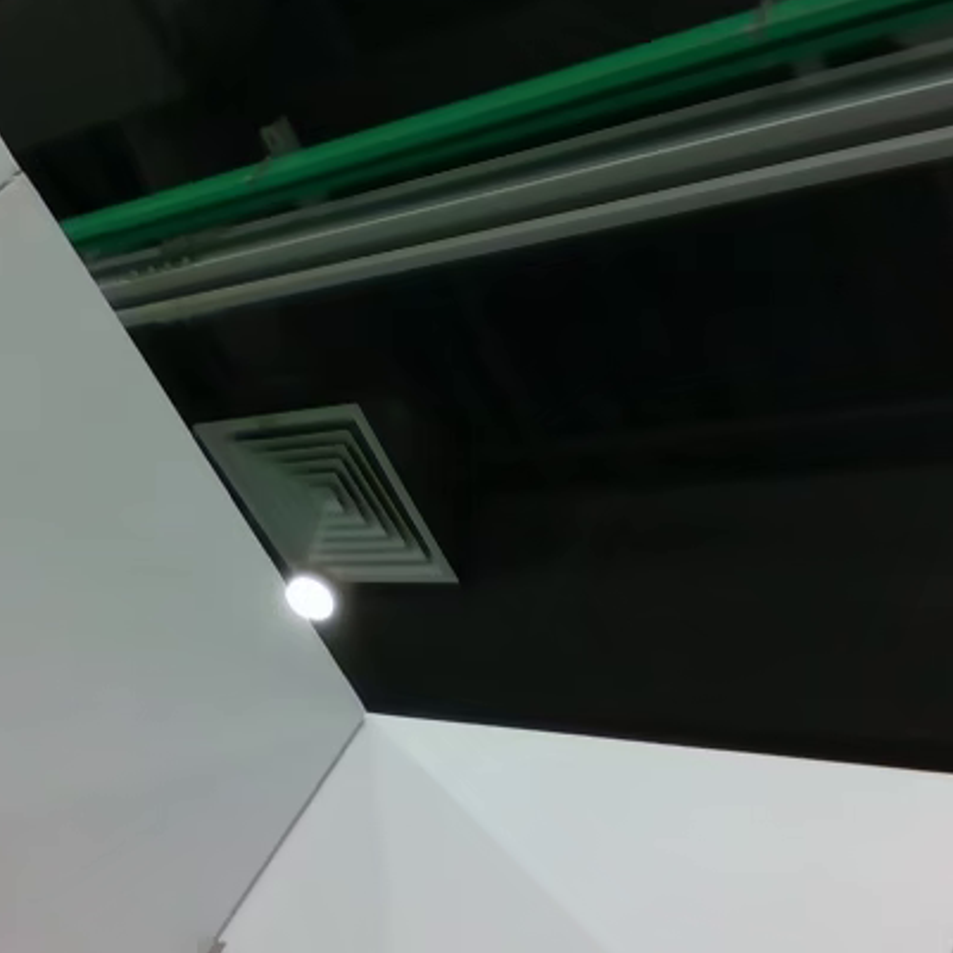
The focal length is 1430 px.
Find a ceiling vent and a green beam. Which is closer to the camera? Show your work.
Ceiling vent: at (326, 497), depth ~ 334.6 cm
Green beam: at (630, 67), depth ~ 205.9 cm
Compare the depths: 205.9 < 334.6
Closer: green beam
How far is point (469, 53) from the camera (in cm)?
235.6
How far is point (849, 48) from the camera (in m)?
1.916
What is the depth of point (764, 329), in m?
2.517
